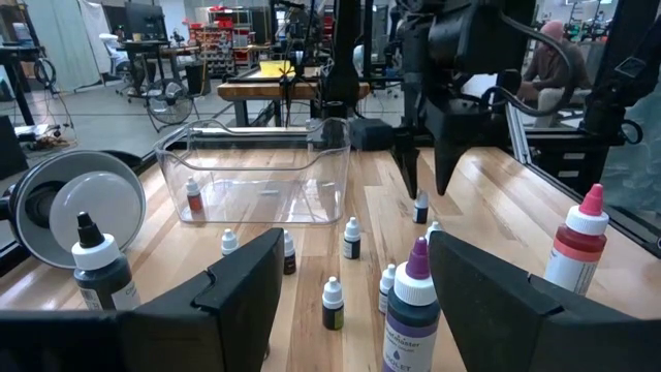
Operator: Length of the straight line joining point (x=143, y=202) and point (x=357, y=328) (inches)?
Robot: Roughly 12.0 in.
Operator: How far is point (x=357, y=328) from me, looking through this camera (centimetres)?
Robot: Estimated at 28.9 cm.
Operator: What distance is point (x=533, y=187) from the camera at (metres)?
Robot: About 0.549 m.
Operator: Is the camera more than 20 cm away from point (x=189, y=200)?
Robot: yes
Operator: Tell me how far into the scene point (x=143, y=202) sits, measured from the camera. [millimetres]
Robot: About 413 mm.
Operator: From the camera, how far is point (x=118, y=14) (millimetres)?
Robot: 3692 mm from the camera.
